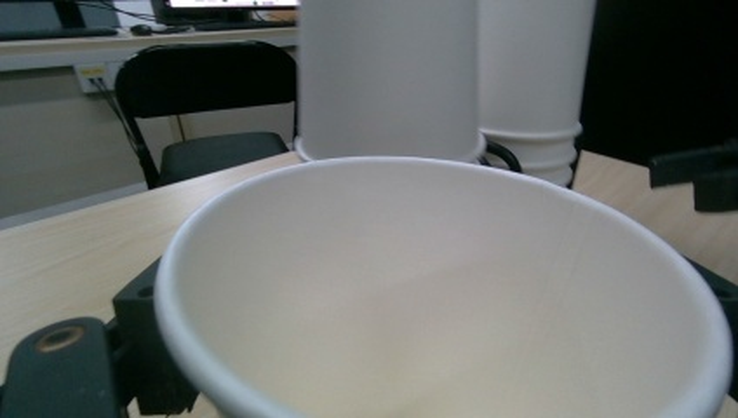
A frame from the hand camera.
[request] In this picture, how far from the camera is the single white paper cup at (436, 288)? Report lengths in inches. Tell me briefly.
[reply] From the lens, the single white paper cup at (436, 288) is about 4 inches away.
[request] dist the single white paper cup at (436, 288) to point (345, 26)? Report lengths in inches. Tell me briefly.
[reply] The single white paper cup at (436, 288) and point (345, 26) are 4 inches apart.
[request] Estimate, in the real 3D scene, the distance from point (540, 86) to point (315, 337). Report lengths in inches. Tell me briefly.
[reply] Going straight from point (540, 86) to point (315, 337) covers 7 inches.
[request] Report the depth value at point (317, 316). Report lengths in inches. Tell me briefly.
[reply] The camera sees point (317, 316) at a depth of 4 inches.
